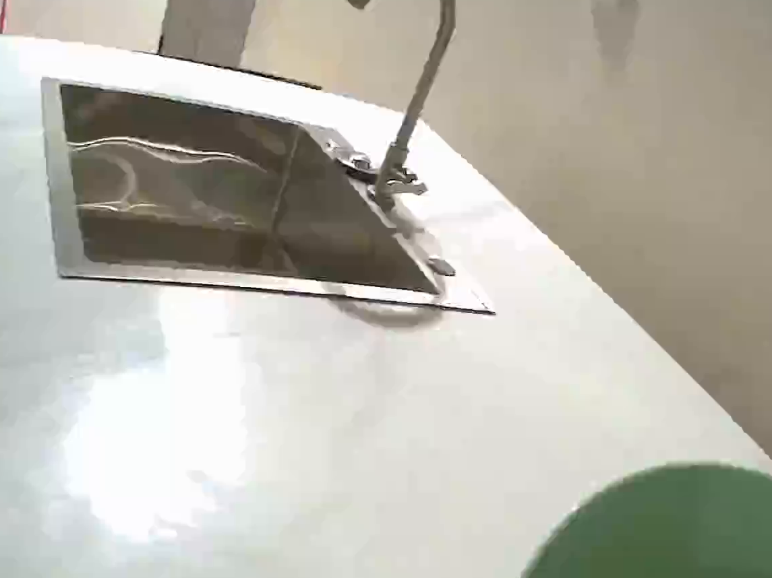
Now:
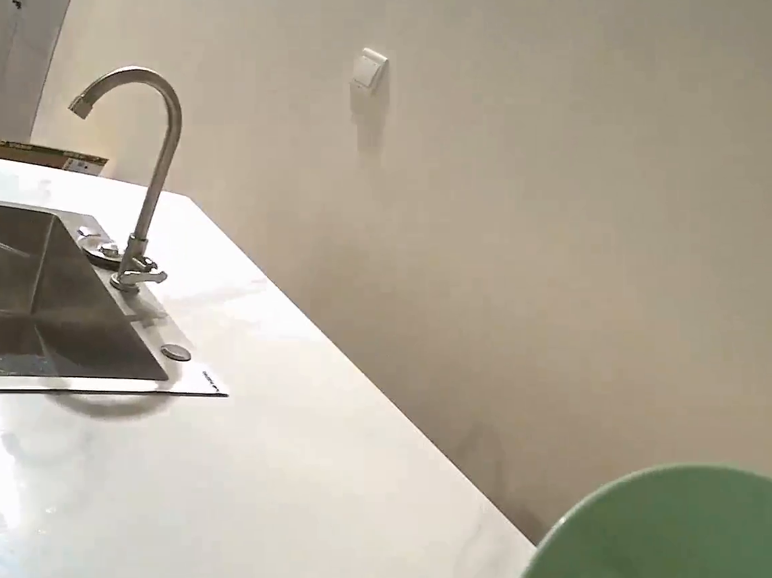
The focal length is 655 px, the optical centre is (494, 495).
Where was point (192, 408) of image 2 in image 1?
[462, 324]
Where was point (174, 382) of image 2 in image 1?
[443, 296]
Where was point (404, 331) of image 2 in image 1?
[641, 261]
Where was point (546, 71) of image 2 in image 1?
out of view
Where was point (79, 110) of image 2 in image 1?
[357, 1]
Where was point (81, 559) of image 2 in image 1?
[381, 471]
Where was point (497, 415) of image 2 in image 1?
[746, 357]
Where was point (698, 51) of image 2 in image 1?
out of view
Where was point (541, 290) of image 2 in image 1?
out of view
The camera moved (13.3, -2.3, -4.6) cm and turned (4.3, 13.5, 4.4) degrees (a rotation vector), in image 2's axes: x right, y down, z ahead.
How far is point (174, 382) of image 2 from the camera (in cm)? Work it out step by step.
Match in image 1: (443, 296)
Lens distortion: too large to triangulate
Depth ≈ 74.6 cm
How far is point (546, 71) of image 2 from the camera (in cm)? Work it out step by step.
Match in image 1: out of view, so can't triangulate
Depth ≈ 105.7 cm
